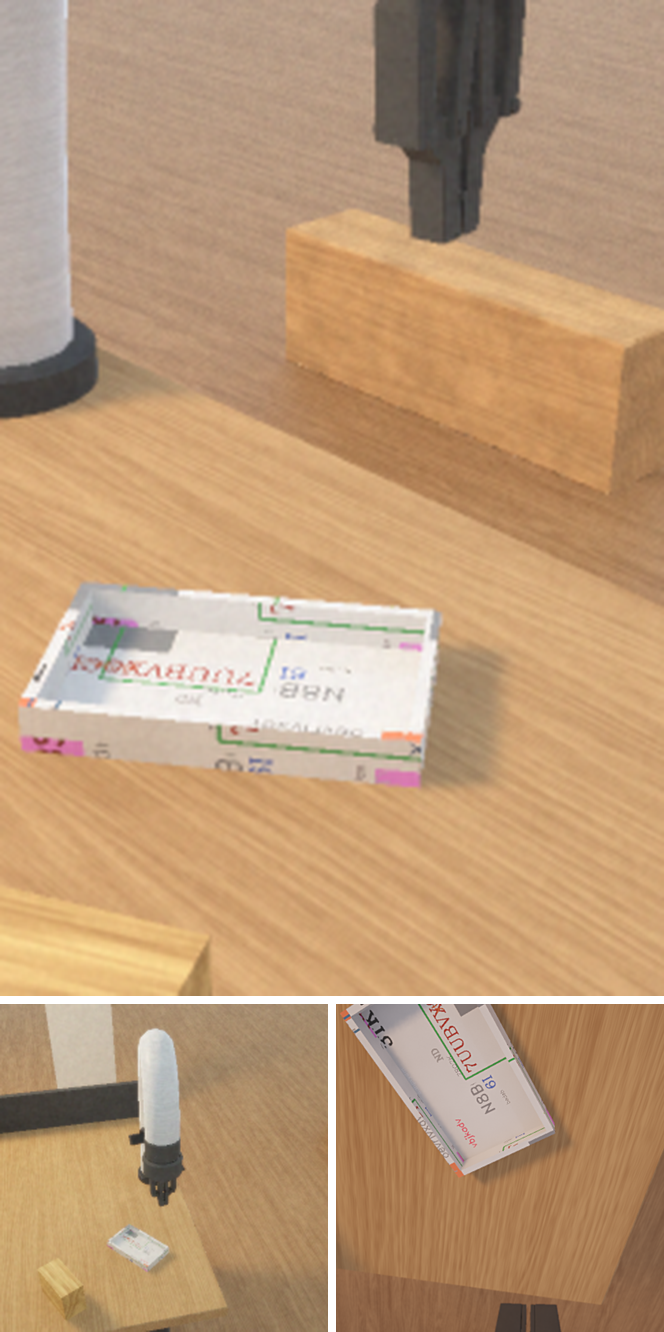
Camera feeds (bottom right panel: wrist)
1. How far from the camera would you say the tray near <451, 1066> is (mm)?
242 mm
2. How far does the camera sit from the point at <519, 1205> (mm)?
299 mm
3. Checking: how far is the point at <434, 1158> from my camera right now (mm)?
283 mm
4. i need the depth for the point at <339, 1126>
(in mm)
276 mm
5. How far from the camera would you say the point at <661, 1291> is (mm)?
1391 mm
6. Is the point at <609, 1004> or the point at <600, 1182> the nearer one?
the point at <609, 1004>
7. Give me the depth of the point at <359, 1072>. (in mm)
253 mm
